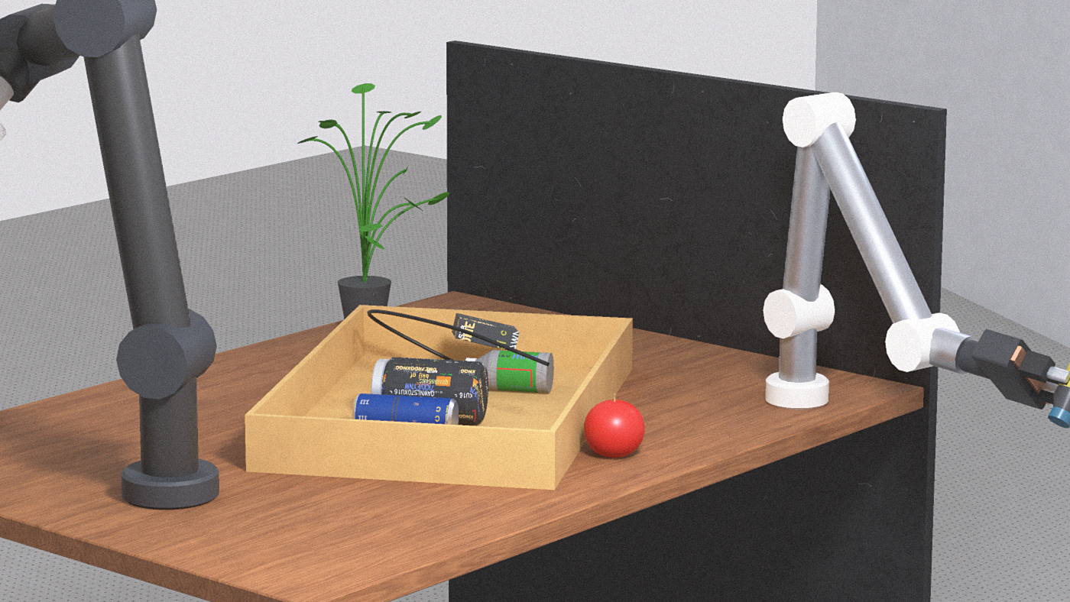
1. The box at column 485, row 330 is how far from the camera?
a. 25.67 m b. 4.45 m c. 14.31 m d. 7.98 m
b. 4.45 m
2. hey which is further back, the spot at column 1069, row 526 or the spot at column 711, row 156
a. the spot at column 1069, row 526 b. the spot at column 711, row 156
a. the spot at column 1069, row 526
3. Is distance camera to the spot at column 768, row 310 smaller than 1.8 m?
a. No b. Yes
a. No
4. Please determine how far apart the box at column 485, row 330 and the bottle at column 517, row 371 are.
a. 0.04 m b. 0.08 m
b. 0.08 m
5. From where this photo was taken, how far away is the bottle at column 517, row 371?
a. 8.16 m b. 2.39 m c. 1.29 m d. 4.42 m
d. 4.42 m
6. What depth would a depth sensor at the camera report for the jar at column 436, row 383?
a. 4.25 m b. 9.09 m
a. 4.25 m
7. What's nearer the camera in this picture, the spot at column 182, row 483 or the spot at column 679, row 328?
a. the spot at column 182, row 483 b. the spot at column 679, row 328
a. the spot at column 182, row 483
